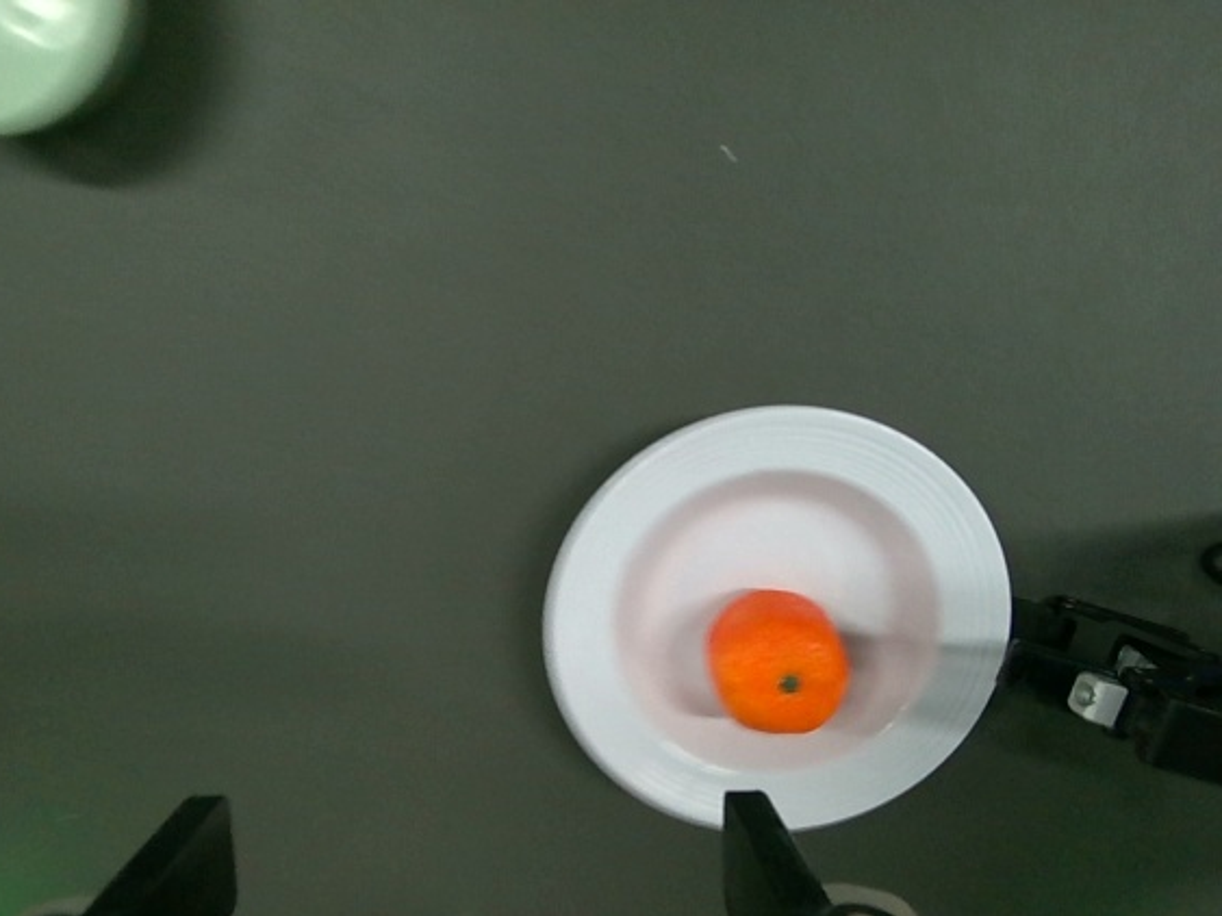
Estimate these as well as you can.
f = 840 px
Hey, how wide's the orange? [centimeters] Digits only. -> 6
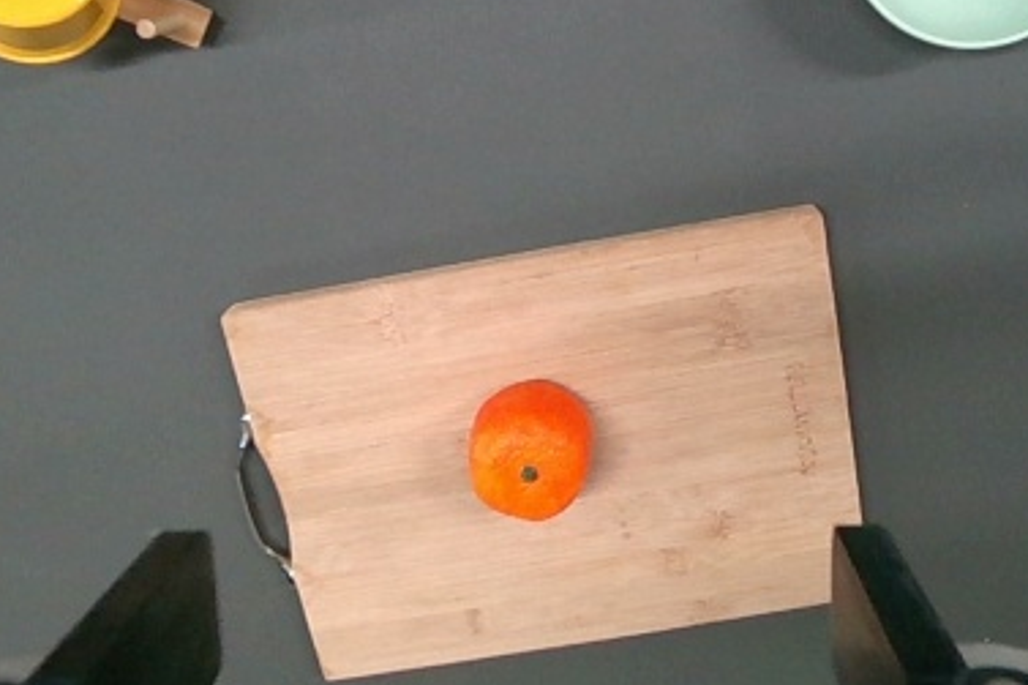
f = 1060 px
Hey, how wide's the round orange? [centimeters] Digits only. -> 6
